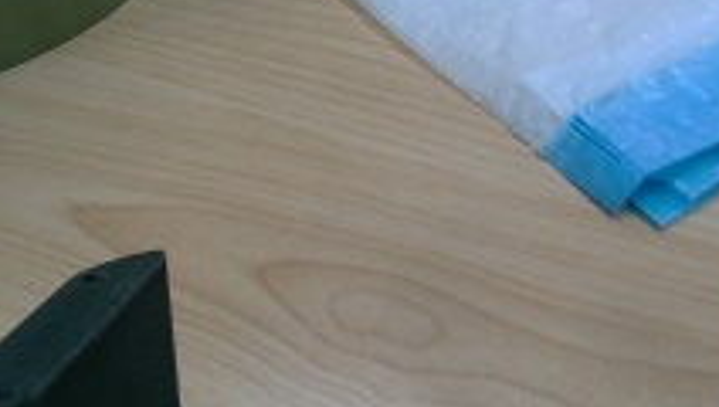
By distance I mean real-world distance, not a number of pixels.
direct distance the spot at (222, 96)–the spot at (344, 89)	4 cm
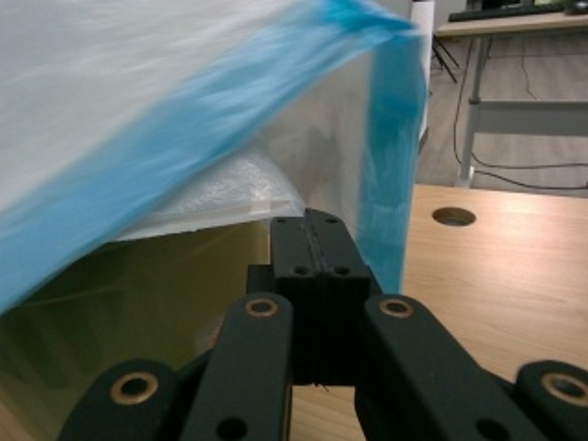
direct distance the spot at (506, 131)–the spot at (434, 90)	191 cm
